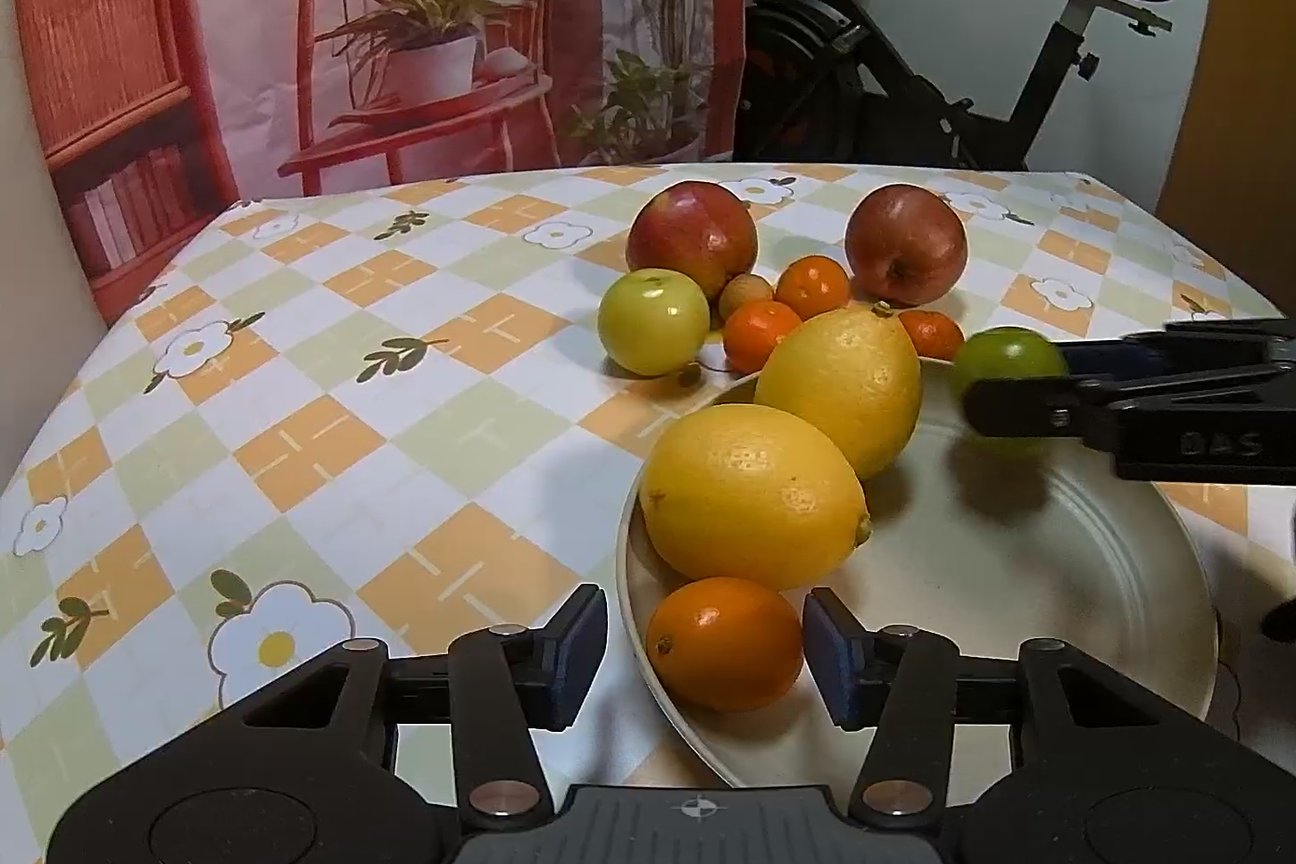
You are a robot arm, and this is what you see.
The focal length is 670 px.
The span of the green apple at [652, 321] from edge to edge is 5 cm.
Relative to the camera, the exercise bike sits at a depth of 124 cm.
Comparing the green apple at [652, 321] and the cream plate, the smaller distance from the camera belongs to the cream plate.
